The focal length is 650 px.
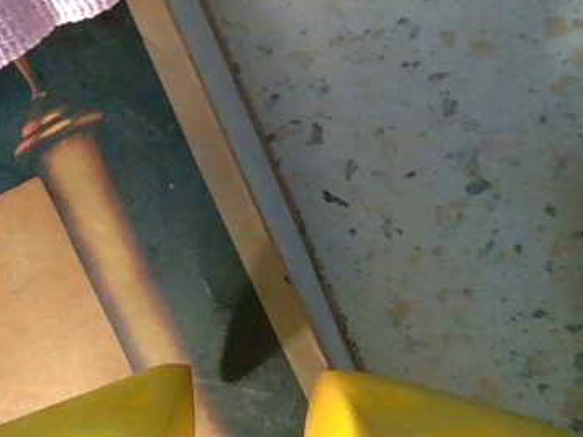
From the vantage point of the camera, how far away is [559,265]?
0.291 feet

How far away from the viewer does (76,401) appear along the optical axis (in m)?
0.079

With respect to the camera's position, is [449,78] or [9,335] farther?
[9,335]

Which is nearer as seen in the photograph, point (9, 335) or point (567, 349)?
point (567, 349)

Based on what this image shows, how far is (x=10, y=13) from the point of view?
8.0cm

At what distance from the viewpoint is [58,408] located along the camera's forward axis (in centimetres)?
7.7

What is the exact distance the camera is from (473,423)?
0.075 meters

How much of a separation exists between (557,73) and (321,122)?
3.3 centimetres

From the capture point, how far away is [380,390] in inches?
3.28

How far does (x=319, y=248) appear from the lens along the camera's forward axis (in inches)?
3.97

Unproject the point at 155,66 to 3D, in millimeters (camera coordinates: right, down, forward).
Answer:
(-20, -22, 92)

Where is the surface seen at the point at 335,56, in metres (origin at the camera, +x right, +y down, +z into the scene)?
(0.006, -0.024, 0.092)

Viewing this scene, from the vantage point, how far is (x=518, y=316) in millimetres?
93

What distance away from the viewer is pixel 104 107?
9.6cm

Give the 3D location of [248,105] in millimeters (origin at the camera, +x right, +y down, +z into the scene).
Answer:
(-7, -18, 99)

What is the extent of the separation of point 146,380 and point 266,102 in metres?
0.044

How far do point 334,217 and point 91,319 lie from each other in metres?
0.044

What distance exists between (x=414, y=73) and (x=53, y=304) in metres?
0.070

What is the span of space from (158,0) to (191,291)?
44 millimetres

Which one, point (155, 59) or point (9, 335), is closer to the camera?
point (155, 59)
